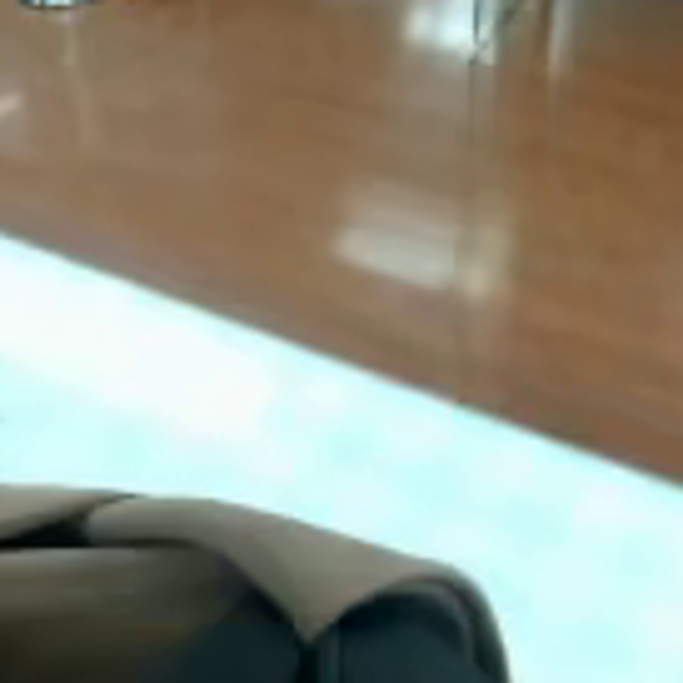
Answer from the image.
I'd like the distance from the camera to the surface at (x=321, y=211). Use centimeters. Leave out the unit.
177
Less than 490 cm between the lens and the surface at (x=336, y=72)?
Yes.
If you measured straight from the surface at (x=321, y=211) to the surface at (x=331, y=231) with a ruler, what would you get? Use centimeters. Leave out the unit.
5
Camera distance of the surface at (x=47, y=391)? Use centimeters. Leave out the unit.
91
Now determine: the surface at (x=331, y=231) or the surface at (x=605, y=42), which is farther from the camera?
surface at (x=605, y=42)
